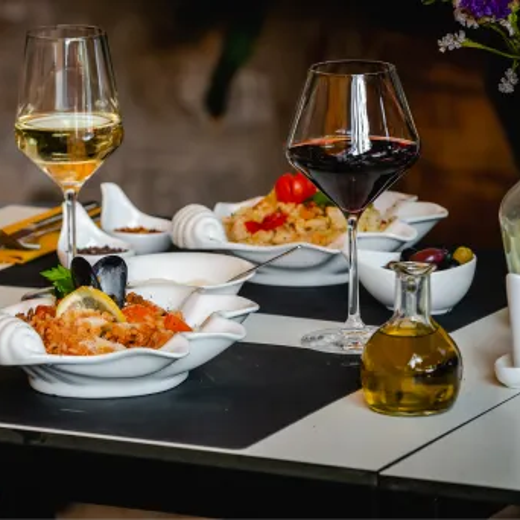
Estimate the distance between the camera and the glass of red wine seen at (350, 157). (Unit: m) Reply in plain English. Answer: The camera's distance to the glass of red wine seen at (350, 157) comes out to 1.75 m.
Estimate the distance between the camera and the glass of white wine seen at (67, 108). (Unit: m) Reply in plain English. Answer: The camera's distance to the glass of white wine seen at (67, 108) comes out to 1.86 m.
Estimate the distance between the camera and the glass oil bottle seen at (411, 353). (Unit: m) Reply in plain English. Answer: The camera's distance to the glass oil bottle seen at (411, 353) comes out to 1.58 m.
Estimate the distance between the camera and the ceramic serving bowl seen at (113, 365). (Unit: m) Reply in plain English. Answer: The camera's distance to the ceramic serving bowl seen at (113, 365) comes out to 1.61 m.
Estimate the distance between the camera and the point at (9, 245). (Unit: m) Reply in plain English. Answer: The camera's distance to the point at (9, 245) comes out to 2.17 m.
